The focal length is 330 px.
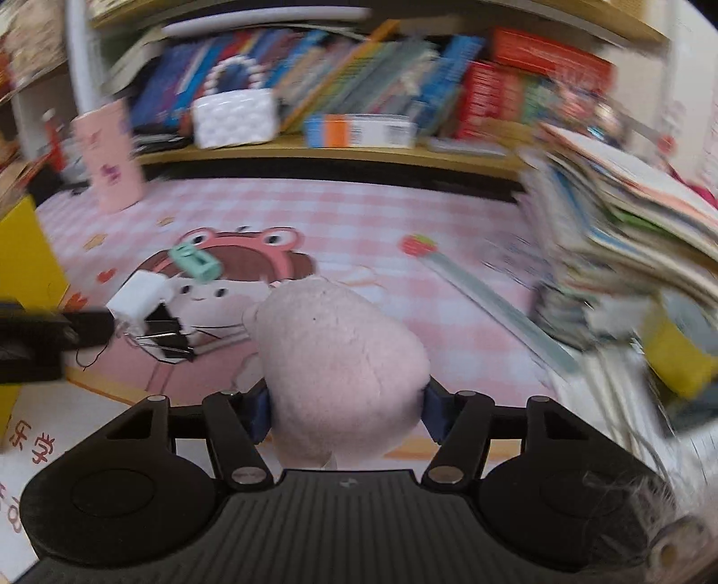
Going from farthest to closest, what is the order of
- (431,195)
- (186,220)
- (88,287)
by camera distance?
1. (431,195)
2. (186,220)
3. (88,287)

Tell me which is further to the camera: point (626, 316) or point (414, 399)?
point (626, 316)

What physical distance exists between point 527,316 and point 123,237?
46.0 centimetres

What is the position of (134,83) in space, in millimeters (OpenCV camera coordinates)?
(-387, -392, 426)

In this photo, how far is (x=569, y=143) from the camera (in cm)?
25.8

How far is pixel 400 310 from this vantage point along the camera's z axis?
0.869 ft

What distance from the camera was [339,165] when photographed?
460 millimetres

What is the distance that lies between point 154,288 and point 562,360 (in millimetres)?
334

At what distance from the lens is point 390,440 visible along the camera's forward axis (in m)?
0.110

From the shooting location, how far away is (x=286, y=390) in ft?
0.354

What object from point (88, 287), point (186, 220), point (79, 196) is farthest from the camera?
point (79, 196)

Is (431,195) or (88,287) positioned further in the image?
(431,195)

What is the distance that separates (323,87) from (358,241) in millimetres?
282

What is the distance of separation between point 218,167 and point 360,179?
0.228m

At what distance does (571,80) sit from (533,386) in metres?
0.438

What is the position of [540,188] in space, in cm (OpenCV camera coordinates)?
(22.0, -12.4, 32.1)

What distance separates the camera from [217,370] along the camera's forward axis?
22.0 centimetres

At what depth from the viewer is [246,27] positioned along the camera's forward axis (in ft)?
1.248

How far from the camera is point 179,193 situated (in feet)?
1.430

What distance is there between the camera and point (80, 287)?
0.286 metres

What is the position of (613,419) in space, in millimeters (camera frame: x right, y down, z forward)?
(196, 89, 175)

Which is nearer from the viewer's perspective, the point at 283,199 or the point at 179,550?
the point at 179,550

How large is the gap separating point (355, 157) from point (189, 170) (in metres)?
0.282
